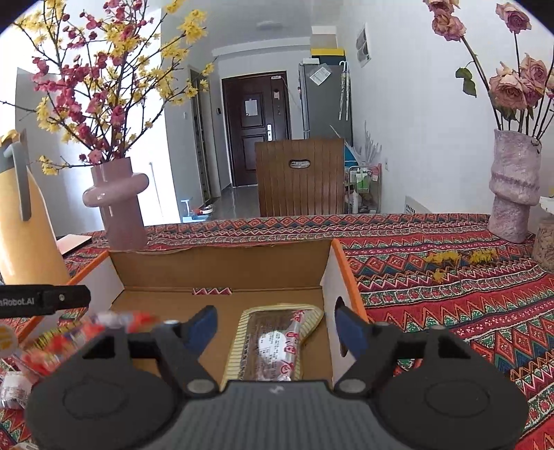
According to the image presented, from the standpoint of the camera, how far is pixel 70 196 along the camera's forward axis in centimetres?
269.5

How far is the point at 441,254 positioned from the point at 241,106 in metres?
4.67

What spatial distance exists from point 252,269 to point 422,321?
0.700 feet

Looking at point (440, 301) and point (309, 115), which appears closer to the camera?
point (440, 301)

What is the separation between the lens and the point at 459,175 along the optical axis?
2.632ft

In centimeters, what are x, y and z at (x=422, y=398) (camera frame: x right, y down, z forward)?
(3.4, 3.4, 4.5)

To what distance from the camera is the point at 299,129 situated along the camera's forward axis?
13.447ft

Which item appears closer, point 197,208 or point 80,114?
point 80,114

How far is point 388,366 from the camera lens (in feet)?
0.22

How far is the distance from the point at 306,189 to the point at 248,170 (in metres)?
3.78

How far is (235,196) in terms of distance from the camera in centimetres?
404.7

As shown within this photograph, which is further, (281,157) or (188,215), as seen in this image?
(188,215)

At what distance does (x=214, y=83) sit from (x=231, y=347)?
448.5cm

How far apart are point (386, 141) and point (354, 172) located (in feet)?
1.15

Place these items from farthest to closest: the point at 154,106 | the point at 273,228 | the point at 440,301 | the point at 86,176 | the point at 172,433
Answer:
1. the point at 86,176
2. the point at 154,106
3. the point at 273,228
4. the point at 440,301
5. the point at 172,433

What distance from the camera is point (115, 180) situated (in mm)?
412

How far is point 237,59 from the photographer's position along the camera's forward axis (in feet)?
11.36

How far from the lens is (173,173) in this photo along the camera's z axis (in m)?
2.61

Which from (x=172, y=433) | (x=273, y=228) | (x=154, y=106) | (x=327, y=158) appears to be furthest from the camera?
(x=154, y=106)

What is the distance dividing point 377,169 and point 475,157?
1.19 m

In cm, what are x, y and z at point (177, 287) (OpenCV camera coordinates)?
(-14.0, 5.3, 34.2)

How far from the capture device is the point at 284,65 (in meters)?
3.54

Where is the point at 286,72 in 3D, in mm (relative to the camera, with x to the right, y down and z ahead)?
(151, -3006, 3604)
